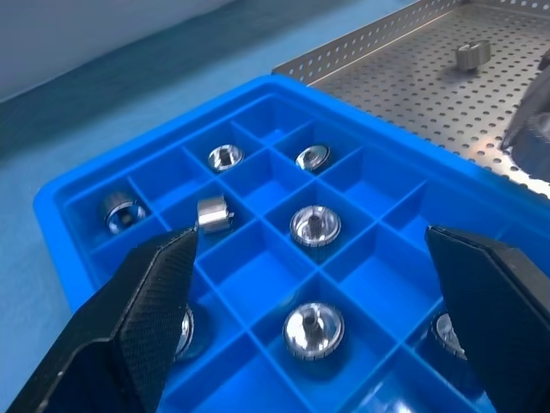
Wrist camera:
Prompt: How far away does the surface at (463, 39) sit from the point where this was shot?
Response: 44.6 cm

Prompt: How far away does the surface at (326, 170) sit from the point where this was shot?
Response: 24.6 cm

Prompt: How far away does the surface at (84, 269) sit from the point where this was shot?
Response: 19.8 cm

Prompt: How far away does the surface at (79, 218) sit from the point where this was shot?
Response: 25.3 cm

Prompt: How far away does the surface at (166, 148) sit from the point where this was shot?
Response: 28.6 cm

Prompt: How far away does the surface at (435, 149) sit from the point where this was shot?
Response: 21.9 cm

